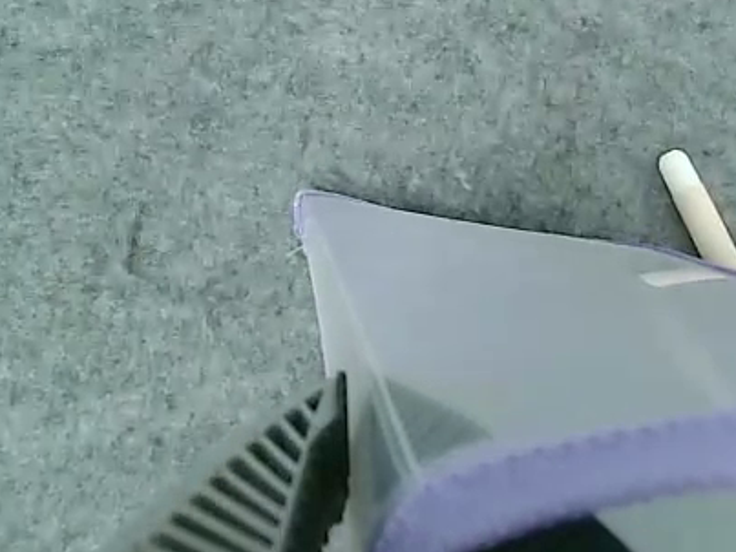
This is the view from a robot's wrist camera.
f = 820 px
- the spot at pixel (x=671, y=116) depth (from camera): 31.7 cm
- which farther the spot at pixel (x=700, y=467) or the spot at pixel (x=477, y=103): the spot at pixel (x=477, y=103)
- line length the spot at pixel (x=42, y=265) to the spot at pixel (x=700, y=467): 23.6 cm
